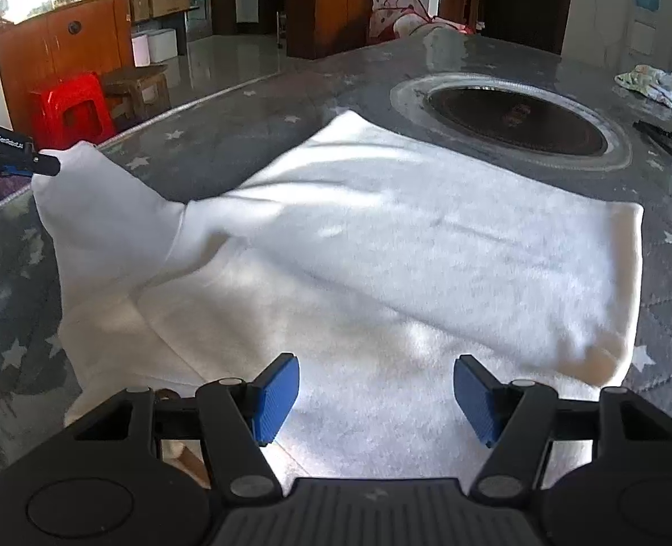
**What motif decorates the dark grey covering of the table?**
The dark grey covering is decorated with pale stars.

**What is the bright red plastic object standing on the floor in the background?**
The bright red plastic object appears to be a stool.

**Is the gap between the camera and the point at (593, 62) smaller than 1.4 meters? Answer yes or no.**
No

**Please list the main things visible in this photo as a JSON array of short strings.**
["white cloth", "table with a grey covering", "round dark inset plate", "red plastic stool", "wooden stool", "wooden cabinet", "black gripper with blue pads"]

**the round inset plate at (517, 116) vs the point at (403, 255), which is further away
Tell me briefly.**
My answer is the round inset plate.

